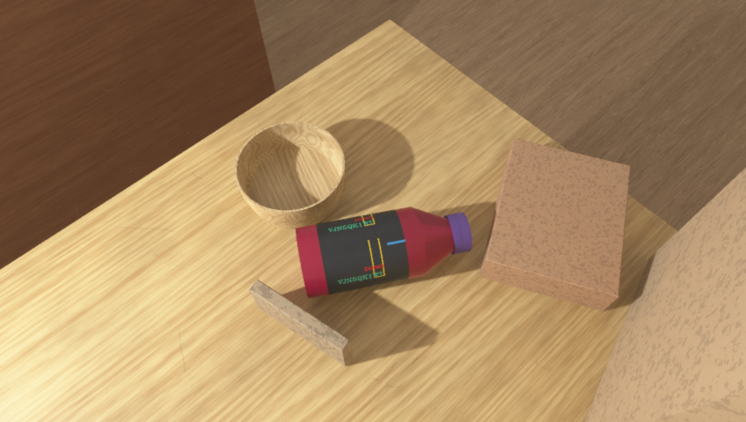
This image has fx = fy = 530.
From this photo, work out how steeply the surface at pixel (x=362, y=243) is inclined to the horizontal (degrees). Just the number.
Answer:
13
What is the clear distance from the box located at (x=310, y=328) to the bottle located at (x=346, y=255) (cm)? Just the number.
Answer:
1.2
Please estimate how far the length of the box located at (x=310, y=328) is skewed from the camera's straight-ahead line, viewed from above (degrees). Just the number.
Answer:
56
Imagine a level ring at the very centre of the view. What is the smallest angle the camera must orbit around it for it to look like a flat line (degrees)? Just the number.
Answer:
60
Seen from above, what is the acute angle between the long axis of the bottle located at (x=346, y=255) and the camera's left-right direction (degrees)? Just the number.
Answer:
12
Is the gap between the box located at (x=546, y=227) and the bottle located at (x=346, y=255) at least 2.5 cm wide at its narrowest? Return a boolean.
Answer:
false
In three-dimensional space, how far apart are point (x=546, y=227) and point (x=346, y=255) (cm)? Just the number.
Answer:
15.2
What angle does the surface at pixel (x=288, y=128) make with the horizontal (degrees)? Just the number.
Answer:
87
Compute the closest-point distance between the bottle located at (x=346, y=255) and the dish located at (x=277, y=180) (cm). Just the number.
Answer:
1.2
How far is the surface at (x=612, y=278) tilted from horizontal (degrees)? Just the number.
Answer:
0
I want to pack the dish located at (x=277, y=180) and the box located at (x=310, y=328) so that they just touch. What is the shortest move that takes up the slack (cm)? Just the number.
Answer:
5.6
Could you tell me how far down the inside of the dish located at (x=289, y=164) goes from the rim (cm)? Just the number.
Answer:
3.1
